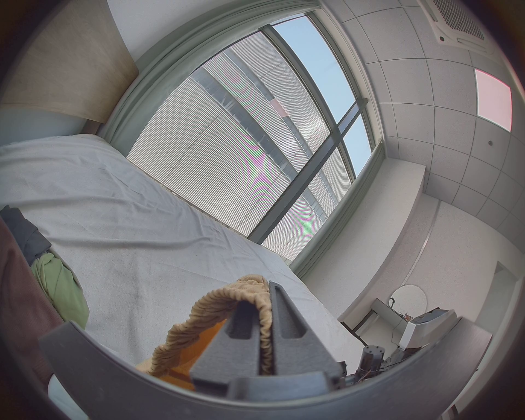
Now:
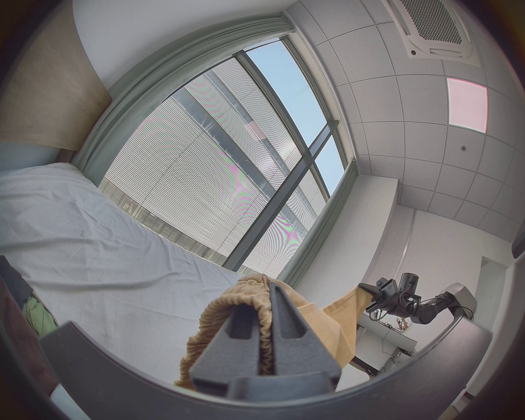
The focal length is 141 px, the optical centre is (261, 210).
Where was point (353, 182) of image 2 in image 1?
[380, 165]
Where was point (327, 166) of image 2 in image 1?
[355, 146]
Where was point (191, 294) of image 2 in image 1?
[223, 259]
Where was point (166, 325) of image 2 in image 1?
[201, 286]
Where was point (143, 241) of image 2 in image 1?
[174, 208]
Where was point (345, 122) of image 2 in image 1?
[374, 101]
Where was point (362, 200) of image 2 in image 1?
[388, 184]
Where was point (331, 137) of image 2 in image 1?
[360, 116]
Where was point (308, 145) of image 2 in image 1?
[337, 122]
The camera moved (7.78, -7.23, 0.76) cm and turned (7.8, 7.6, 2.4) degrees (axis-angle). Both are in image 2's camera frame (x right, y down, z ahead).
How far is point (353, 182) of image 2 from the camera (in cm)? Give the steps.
Same point in image 1: (380, 165)
Lens distortion: too large to triangulate
Depth ≈ 237.7 cm
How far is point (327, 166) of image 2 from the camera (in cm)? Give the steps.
Same point in image 1: (355, 146)
Lens distortion: too large to triangulate
Depth ≈ 208.6 cm
